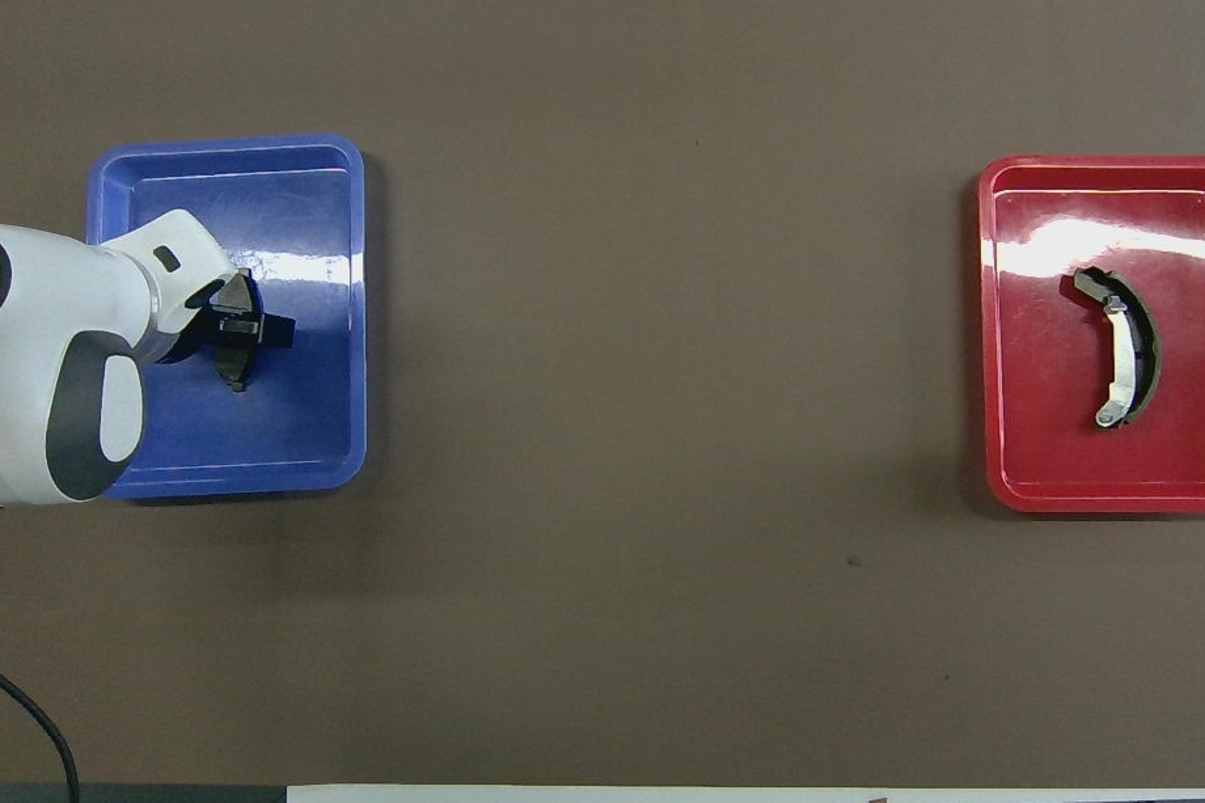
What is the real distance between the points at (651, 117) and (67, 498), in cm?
57.5
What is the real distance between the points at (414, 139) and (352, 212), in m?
0.095
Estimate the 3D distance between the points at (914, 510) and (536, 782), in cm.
42.6
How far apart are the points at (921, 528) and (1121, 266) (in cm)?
31.7
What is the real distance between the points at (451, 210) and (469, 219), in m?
0.020
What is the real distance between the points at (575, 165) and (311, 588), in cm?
46.9
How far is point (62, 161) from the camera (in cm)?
88.1
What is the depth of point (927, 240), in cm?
87.1
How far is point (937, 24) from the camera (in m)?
0.893
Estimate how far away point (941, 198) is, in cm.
87.8
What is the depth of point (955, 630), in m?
0.828
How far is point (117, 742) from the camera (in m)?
0.812
